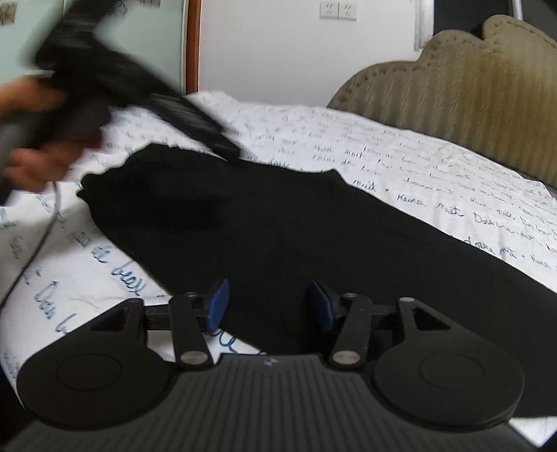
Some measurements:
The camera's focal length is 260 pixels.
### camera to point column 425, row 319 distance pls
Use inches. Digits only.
3.0

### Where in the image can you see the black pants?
column 278, row 225

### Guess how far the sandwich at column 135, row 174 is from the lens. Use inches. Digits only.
not found

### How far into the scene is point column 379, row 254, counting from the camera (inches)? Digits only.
8.9

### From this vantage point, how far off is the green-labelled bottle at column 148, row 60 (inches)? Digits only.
not in the image

